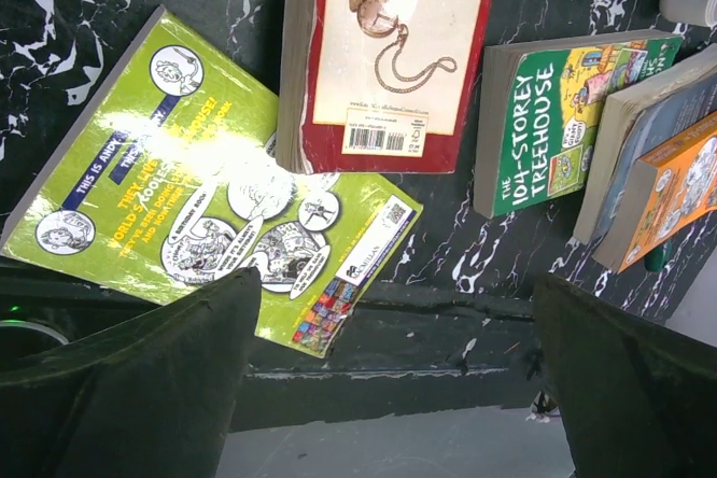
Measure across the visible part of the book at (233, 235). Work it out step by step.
Physical span ≈ 19.9 cm
Opposite edges: (73, 125), (347, 314)
Span in the image = √((347 − 73)² + (314 − 125)²) = 333 px
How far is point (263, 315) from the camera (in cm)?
29.6
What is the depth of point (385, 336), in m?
0.415
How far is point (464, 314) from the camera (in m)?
0.461
